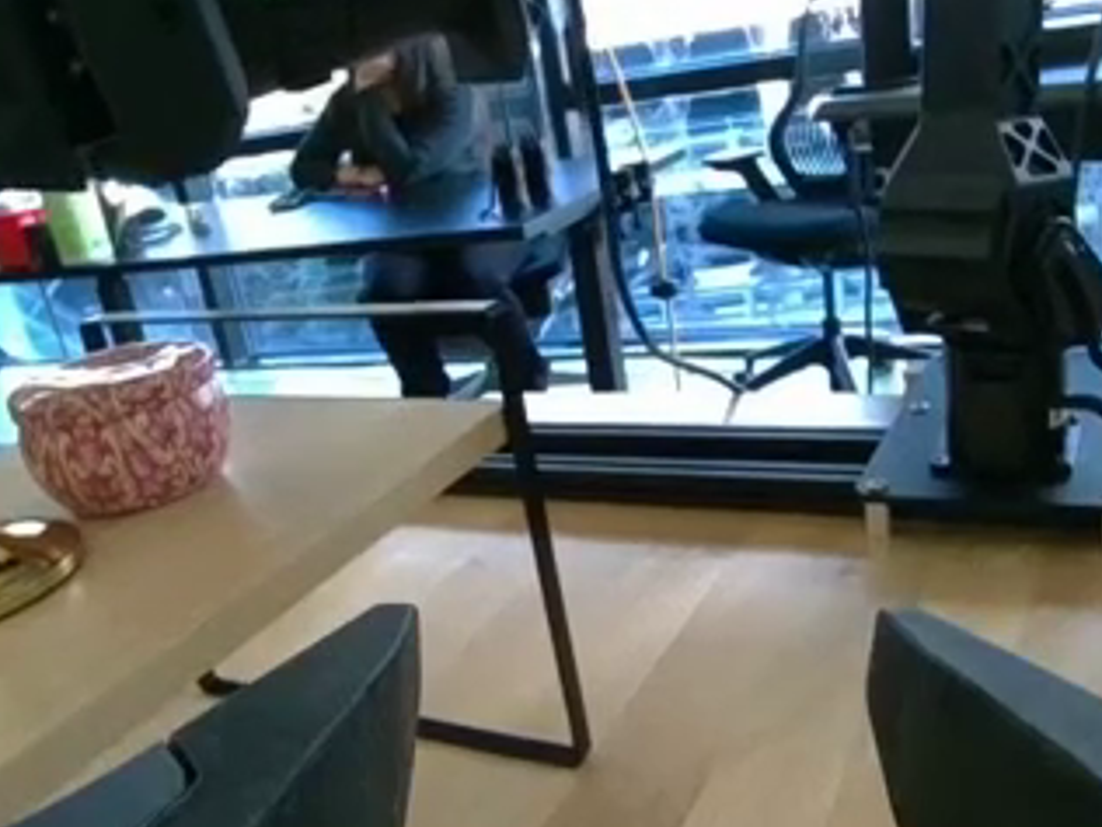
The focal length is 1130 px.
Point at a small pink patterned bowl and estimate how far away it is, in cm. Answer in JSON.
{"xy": [116, 437], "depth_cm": 33.4}
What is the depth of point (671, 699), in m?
0.466
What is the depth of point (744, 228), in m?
2.951
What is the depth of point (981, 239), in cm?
48.5
